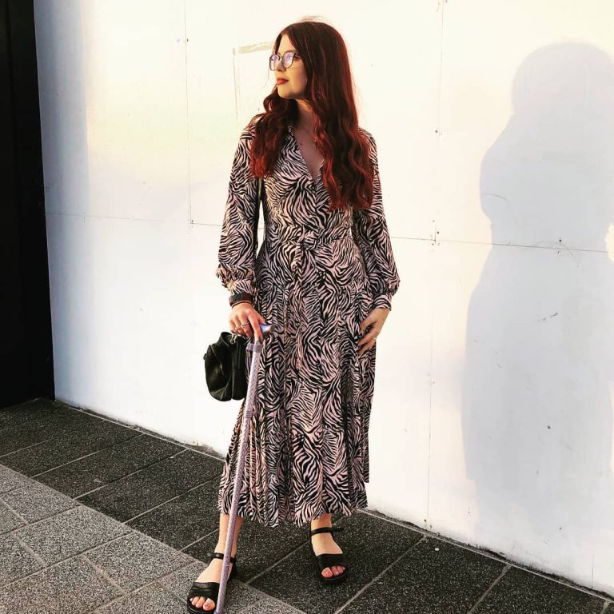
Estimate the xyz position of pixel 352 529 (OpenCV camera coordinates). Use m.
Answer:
(0.18, 0.91, 3.06)

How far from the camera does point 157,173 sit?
12.7 feet

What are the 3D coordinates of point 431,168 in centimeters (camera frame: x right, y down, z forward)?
(47, -52, 282)

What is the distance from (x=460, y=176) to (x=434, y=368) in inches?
29.4

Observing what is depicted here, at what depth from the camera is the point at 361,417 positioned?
2.58 m

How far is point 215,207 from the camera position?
3.62m

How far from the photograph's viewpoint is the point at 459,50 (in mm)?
2670

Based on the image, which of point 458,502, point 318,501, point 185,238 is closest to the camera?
point 318,501

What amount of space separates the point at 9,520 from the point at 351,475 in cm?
151

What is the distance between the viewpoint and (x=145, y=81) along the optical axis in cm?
384

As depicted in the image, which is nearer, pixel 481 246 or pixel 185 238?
pixel 481 246

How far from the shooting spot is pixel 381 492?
3.19 m

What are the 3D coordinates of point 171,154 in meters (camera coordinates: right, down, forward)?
(-0.68, -0.77, 3.78)

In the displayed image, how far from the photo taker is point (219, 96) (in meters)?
3.50

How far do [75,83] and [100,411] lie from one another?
1.89 meters

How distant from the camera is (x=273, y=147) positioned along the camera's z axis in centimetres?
236

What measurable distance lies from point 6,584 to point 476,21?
2.55m

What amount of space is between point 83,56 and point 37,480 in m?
2.28

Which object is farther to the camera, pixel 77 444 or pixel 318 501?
pixel 77 444

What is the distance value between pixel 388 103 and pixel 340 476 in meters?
1.42

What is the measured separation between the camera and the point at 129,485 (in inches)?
137

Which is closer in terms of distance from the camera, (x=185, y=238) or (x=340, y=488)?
(x=340, y=488)

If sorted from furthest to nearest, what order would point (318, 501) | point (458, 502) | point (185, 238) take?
point (185, 238) → point (458, 502) → point (318, 501)
